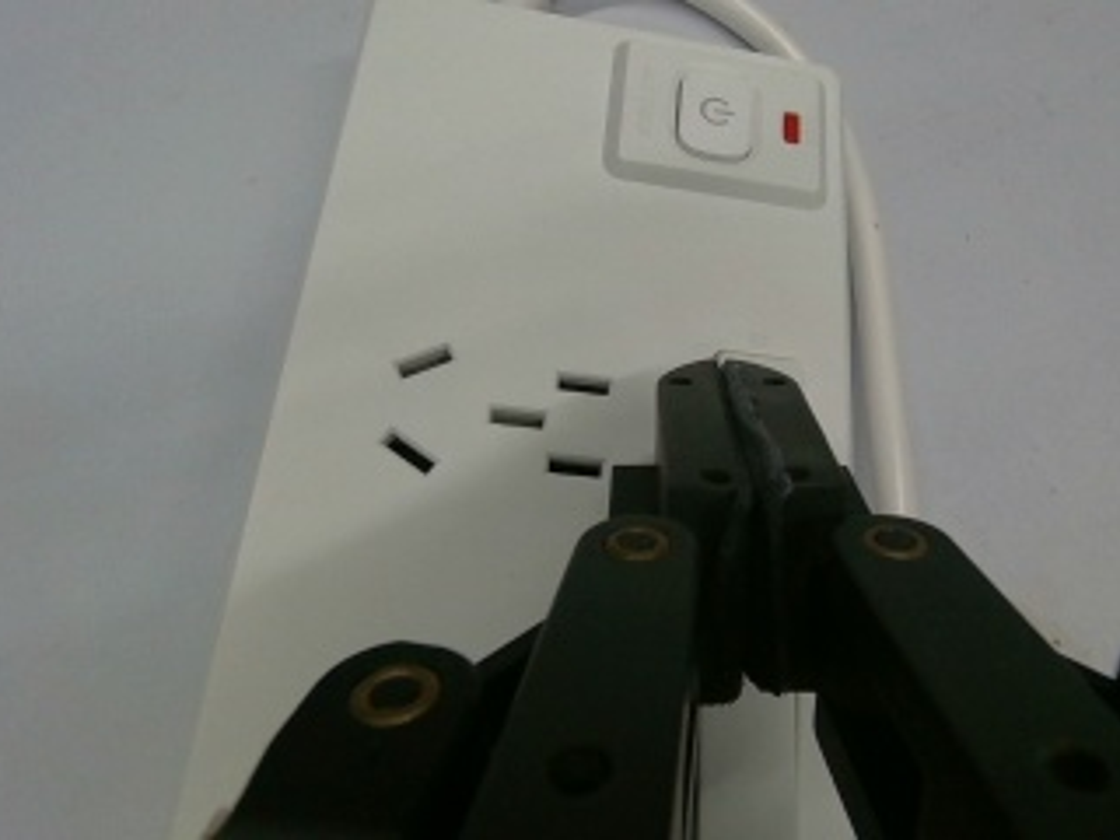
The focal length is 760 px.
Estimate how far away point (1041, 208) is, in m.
0.171
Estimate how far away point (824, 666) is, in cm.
7.8
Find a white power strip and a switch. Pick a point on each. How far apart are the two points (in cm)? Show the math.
White power strip: at (561, 250), depth ≈ 12.0 cm
Switch: at (715, 96), depth ≈ 13.1 cm
Difference in the image plane ≈ 3.8 cm
Depth difference = 13.1 - 12.0 = 1.1 cm
Straight-line distance = √(difference in the image plane² + depth difference²) = √(3.8² + 1.1²) = 4.0 cm
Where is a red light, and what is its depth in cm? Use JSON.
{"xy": [789, 113], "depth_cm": 13.3}
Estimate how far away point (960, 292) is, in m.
0.160
